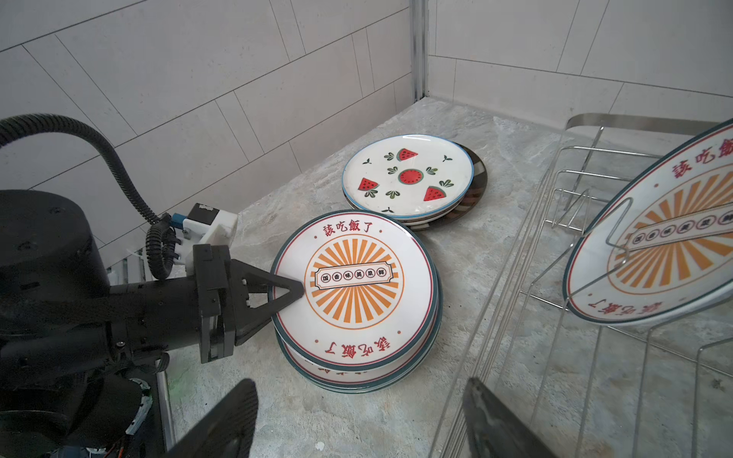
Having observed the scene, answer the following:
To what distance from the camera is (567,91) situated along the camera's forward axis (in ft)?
1.478

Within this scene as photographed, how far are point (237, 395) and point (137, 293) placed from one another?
0.563 ft

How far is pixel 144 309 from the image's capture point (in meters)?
0.195

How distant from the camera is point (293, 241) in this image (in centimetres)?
32.0

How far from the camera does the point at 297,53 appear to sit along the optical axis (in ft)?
1.645

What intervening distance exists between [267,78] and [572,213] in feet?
1.806

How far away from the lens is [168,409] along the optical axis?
302mm

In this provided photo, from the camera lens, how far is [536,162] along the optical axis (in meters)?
0.424

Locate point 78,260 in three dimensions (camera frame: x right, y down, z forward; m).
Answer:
(-0.166, 0.007, 0.155)

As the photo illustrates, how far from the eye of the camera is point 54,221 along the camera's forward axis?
14.7 cm

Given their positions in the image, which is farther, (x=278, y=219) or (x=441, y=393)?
(x=278, y=219)

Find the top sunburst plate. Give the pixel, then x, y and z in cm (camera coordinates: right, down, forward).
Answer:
(357, 285), at (0.6, 4.2, 29.5)

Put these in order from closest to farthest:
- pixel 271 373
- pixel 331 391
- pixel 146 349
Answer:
pixel 146 349, pixel 331 391, pixel 271 373

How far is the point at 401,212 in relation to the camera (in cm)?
37.1

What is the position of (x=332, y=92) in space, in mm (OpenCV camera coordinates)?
(-47, -326, 576)

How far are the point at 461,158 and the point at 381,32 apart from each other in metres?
0.368

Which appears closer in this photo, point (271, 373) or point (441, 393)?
point (441, 393)

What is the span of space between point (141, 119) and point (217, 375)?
398 mm
